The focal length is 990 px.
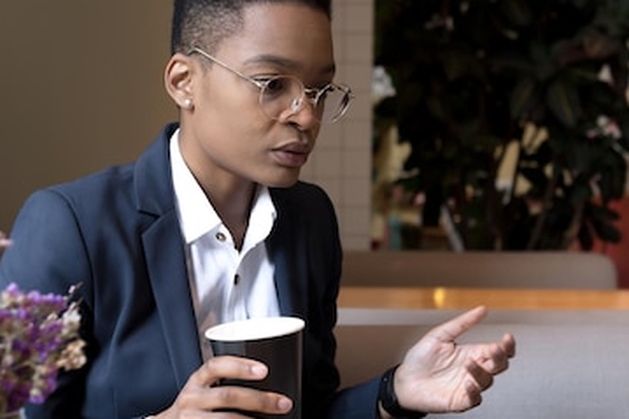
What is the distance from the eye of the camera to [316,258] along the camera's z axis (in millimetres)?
1550

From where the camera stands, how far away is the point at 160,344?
4.34 ft

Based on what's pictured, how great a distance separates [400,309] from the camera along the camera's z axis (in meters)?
2.30

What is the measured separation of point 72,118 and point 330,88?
84 centimetres

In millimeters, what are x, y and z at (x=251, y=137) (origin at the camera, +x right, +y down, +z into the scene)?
(-84, -96, 1343)

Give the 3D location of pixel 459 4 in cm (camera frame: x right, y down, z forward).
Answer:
(62, -87, 423)

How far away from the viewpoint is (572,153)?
3.98 meters

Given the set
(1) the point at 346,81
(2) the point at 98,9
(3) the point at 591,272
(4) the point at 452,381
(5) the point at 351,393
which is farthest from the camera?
(1) the point at 346,81

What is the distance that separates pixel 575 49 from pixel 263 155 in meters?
2.76

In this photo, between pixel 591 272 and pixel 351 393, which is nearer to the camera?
pixel 351 393

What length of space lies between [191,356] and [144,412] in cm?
10

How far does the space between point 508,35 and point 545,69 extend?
0.38m

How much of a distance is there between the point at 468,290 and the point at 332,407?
60.1 inches

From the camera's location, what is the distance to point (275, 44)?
132cm

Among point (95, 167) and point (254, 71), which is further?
point (95, 167)

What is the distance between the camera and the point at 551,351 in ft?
5.34

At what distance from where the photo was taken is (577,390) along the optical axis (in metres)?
1.58

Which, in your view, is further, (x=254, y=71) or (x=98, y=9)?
(x=98, y=9)

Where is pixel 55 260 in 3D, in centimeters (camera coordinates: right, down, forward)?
(-33, 7, 128)

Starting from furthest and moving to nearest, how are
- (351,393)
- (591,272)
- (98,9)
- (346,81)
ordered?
(346,81)
(591,272)
(98,9)
(351,393)

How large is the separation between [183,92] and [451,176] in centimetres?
288

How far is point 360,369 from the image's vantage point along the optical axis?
1.76 metres

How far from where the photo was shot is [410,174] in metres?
4.48
